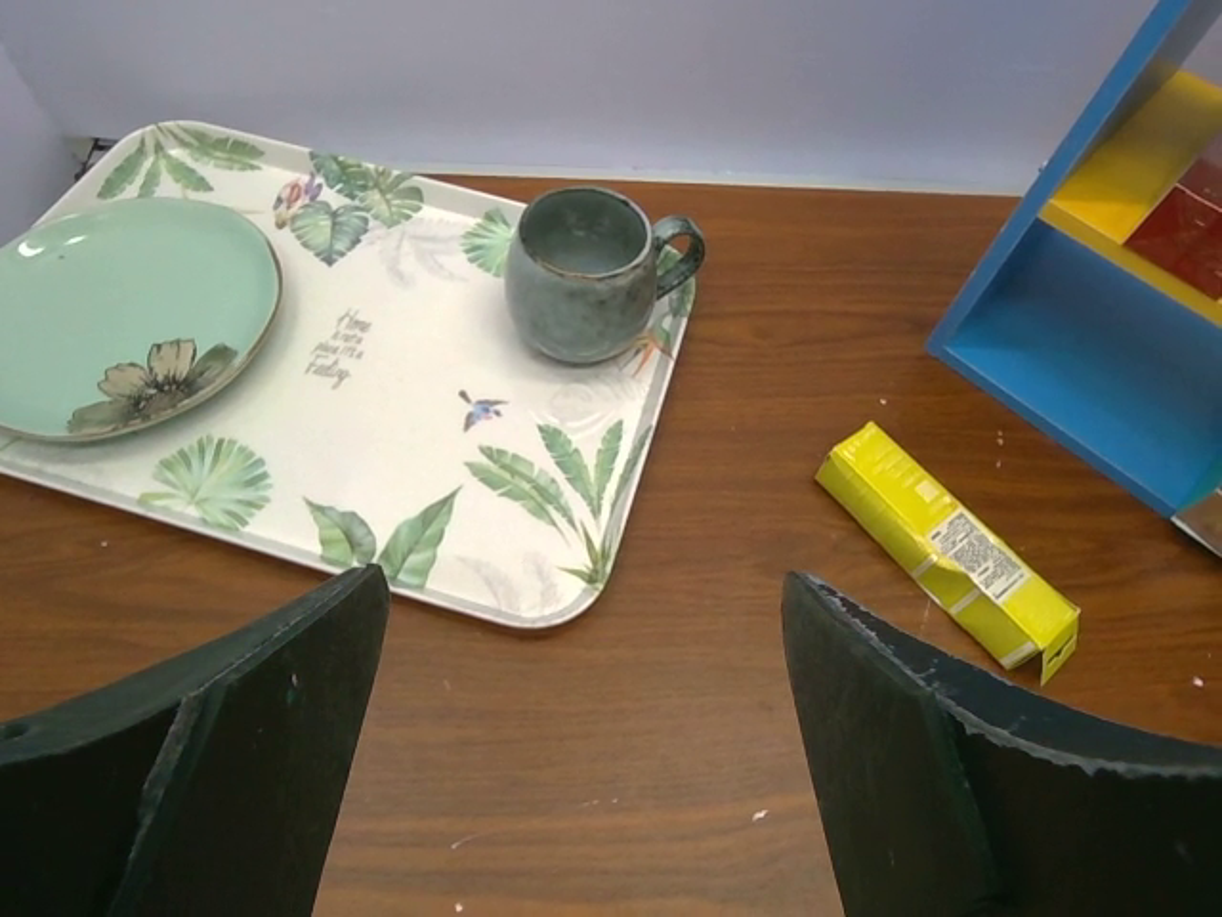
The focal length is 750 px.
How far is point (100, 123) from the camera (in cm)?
58.6
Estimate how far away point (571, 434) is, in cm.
47.1
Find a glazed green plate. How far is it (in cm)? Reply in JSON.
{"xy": [138, 304], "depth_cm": 48.0}
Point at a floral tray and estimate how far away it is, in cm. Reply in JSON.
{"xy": [396, 434], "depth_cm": 45.8}
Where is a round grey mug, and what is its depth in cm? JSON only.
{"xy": [583, 285], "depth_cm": 42.3}
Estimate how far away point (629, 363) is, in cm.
50.2
